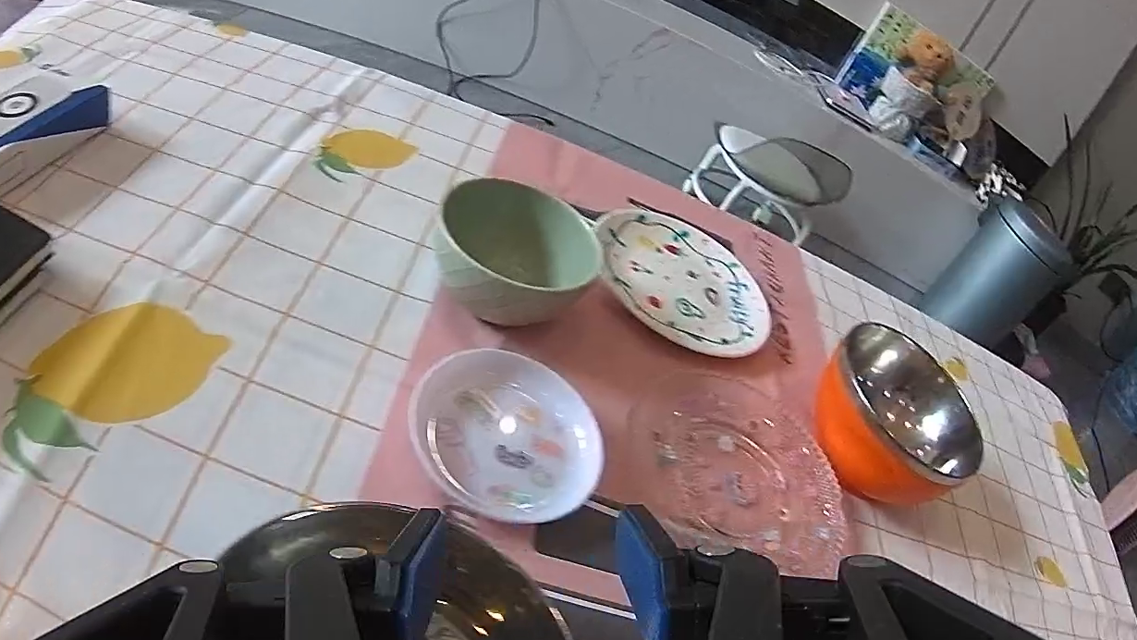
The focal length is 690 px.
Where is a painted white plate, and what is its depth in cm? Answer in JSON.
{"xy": [682, 290], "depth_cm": 48.8}
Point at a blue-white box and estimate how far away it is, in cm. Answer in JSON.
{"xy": [17, 120], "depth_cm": 32.2}
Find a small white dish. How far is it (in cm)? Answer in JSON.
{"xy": [505, 436], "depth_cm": 34.3}
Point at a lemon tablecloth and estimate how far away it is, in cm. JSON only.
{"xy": [212, 258], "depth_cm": 35.5}
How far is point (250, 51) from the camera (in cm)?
52.1
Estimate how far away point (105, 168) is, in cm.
37.0
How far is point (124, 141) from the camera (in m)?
0.393
